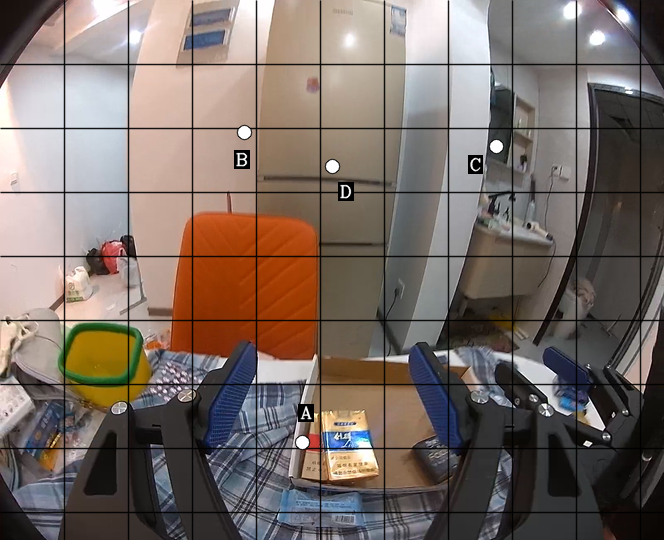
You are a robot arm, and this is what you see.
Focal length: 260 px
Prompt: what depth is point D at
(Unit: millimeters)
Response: 836

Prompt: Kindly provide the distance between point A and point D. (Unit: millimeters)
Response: 825

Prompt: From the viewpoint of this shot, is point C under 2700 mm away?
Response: Yes

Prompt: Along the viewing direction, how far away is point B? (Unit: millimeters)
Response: 1142

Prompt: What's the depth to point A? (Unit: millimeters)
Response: 241

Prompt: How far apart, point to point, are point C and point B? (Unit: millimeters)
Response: 1586

